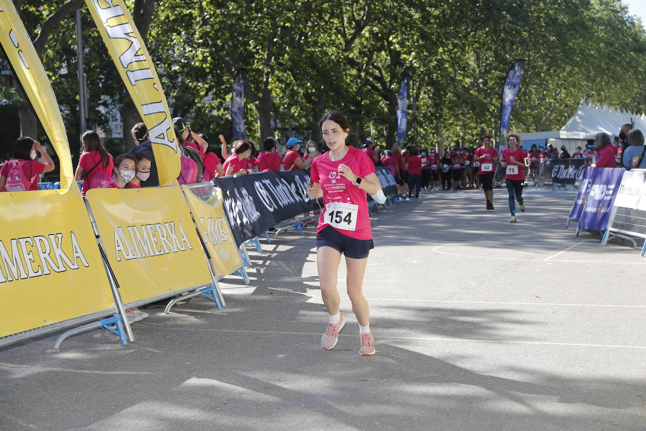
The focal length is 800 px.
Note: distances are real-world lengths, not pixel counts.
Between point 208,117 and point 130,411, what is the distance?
172ft

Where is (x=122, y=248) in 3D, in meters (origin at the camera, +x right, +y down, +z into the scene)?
(-1.72, 0.28, 6.86)

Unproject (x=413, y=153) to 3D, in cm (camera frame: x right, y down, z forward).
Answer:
(322, -221, 2827)

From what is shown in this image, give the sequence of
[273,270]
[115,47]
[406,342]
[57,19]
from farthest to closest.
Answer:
1. [57,19]
2. [273,270]
3. [115,47]
4. [406,342]

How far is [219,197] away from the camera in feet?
31.1

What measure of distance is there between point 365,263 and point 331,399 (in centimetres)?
145

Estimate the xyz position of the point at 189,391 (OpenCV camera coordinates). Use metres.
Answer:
(-0.88, 1.16, 5.25)

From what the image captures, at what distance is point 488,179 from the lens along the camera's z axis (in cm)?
2059

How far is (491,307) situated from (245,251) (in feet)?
13.8

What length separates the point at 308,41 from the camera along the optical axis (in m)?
32.3

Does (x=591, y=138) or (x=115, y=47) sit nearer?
(x=115, y=47)

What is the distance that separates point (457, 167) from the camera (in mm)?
36906

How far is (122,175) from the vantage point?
816 cm

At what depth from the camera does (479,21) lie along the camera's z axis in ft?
131

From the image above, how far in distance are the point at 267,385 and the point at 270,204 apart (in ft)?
28.1

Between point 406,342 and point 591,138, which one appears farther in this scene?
point 591,138

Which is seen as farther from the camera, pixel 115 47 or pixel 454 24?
pixel 454 24

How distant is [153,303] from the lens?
8531mm

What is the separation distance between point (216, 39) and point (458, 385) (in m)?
25.7

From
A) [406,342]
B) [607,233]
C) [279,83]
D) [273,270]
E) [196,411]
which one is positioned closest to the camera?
[196,411]

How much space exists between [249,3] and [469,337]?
79.8ft

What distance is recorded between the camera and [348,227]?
6.10m

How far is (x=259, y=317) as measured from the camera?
7.80m
